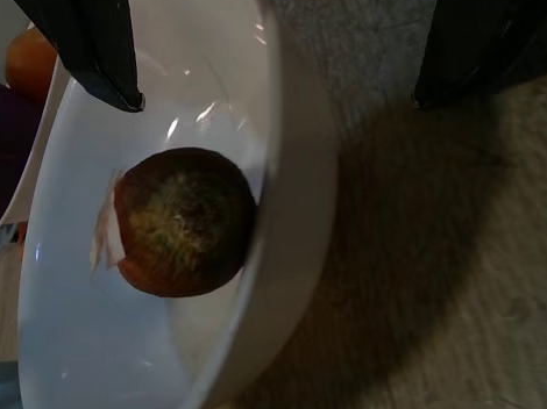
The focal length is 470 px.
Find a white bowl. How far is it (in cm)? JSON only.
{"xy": [140, 347], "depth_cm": 16.0}
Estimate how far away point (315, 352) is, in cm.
12.3
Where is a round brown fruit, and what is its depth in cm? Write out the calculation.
Position in the image: (182, 222)
Edges: (168, 150), (193, 295)
Apparent size = sqrt((193 - 168)^2 + (295 - 150)^2) = 147 px
Physical size ≈ 2.6 cm
Distance from the camera = focal length * physical size / apparent size = 470 * 2.6 / 147 = 8.3 cm
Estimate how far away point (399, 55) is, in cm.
12.4
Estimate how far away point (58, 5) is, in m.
0.074
